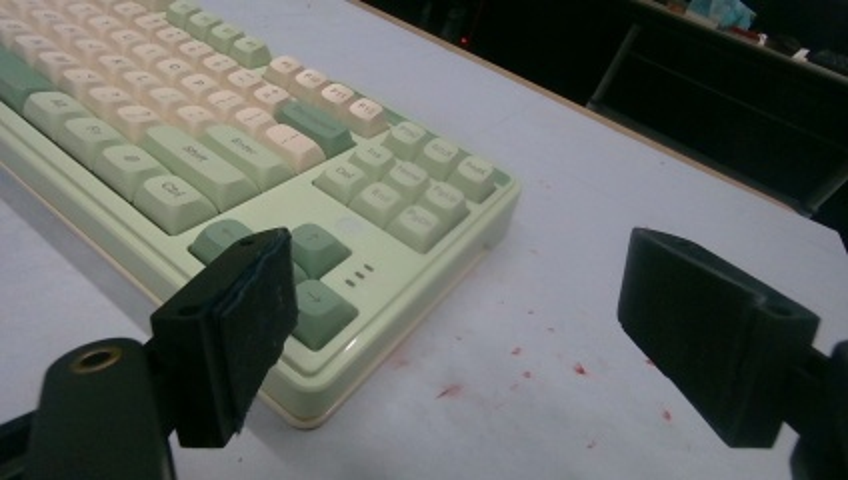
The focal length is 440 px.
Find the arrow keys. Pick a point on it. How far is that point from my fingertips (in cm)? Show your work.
Where the fingertips would meet: pixel (457, 265), depth: about 11.2 cm
Arrow keys: pixel (321, 271), depth: about 14.7 cm
Ahead = object depth - fingertip depth = 14.7 - 11.2 = 3.5 cm
Right of the fingertips: about -4.3 cm
Down from the fingertips: about 0.4 cm
Distance = sqrt(ahead^2 + right^2 + down^2) = sqrt(3.5^2 + (-4.3)^2 + 0.4^2) = 5.6 cm
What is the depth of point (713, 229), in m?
0.323
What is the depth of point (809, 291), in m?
0.291
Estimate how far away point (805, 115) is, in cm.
129.8
